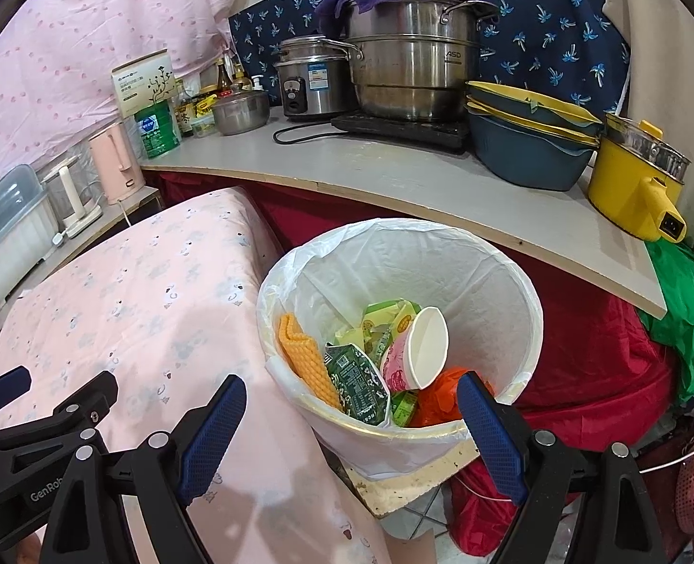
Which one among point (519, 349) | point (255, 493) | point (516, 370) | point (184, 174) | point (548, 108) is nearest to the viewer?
point (255, 493)

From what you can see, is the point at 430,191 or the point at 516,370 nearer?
the point at 516,370

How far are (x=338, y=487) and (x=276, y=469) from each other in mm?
46

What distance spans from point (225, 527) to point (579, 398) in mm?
616

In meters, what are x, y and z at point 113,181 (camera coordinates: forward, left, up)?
(0.665, 0.717, 0.321)

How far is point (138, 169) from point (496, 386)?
1056 mm

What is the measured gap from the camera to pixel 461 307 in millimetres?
353

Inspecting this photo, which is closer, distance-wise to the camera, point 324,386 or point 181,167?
point 324,386

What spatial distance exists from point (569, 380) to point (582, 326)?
135mm

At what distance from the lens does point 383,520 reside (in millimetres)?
645

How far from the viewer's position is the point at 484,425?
7.6cm

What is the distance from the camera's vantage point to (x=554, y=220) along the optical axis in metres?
0.312

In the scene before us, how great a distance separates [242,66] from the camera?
100.7cm

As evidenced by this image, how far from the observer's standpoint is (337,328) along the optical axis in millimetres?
371

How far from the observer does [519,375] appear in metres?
0.180

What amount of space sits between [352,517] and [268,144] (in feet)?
2.206

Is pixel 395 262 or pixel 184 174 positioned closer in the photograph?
pixel 395 262

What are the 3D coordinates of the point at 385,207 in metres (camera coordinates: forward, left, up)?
(0.368, -0.048, 0.096)

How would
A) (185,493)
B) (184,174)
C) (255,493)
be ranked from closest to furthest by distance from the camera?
(185,493) < (255,493) < (184,174)

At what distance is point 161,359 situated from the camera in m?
0.235

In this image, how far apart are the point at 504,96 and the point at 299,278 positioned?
1.154 feet

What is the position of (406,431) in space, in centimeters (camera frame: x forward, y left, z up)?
(16.5, -3.7, -9.2)

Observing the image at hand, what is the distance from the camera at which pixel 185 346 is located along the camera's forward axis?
0.245 meters
